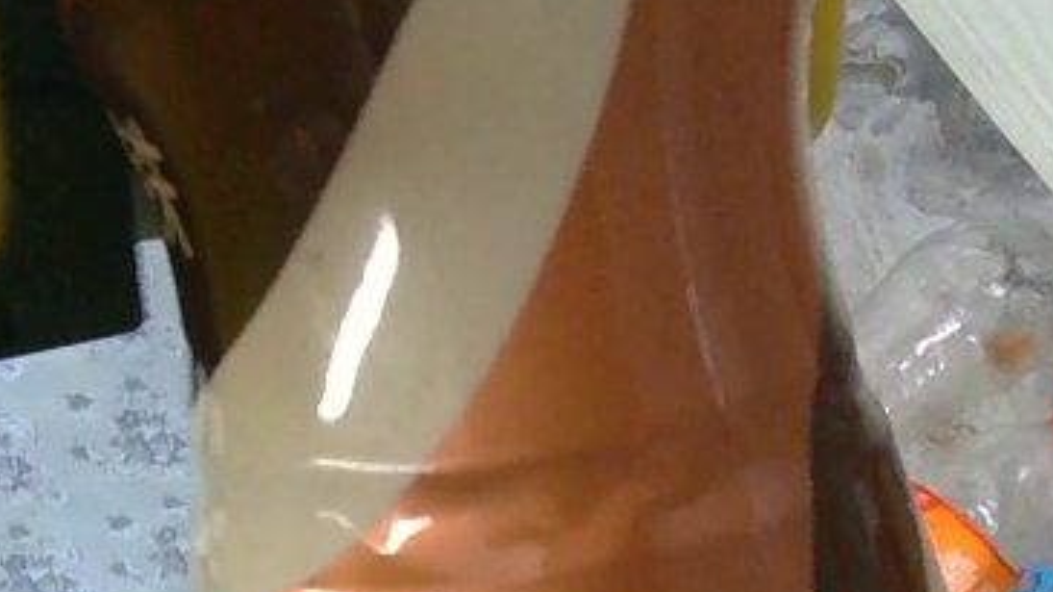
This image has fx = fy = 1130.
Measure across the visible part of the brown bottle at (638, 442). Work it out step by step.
True size ≈ 3.9 cm
Edge pixels: (206, 506), (874, 408)
Size in pixels = sqrt((874 - 206)^2 + (506 - 408)^2) = 675 px
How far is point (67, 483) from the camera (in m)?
0.67
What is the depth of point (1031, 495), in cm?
39.1
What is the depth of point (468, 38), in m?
0.05
